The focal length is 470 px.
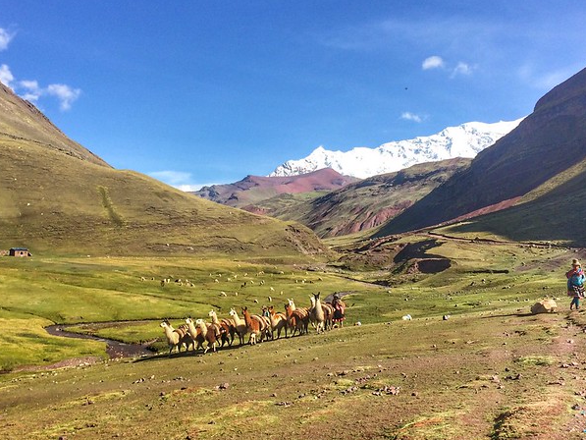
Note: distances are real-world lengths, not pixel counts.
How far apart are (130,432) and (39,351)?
42.9m

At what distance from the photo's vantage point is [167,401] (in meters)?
21.3

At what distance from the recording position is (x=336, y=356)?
28.3 m

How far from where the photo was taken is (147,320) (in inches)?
3031

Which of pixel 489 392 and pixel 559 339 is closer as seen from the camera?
pixel 489 392

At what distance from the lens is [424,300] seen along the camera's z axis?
74685 mm

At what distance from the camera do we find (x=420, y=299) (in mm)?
76942

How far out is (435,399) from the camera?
16.7 m

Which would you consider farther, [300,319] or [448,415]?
[300,319]

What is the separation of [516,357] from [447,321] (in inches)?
665

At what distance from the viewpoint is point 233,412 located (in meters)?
18.0

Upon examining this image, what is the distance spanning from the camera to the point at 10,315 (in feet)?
231

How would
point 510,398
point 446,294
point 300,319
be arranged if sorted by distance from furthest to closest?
point 446,294 > point 300,319 > point 510,398

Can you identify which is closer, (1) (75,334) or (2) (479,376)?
(2) (479,376)

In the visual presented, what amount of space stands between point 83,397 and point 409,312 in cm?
4531

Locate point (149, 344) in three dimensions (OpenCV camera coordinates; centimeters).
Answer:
(-1830, 1589, 5922)

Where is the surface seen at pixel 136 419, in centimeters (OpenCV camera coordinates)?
(-640, 819, 1902)

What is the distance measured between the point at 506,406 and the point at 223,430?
30.0 feet

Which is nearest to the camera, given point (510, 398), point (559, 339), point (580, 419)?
point (580, 419)

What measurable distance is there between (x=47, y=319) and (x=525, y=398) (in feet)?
245

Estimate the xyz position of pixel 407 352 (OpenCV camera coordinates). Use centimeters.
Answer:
(640, 744, 2688)

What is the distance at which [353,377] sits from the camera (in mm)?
21772

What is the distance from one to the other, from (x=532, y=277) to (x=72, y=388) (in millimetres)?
76252
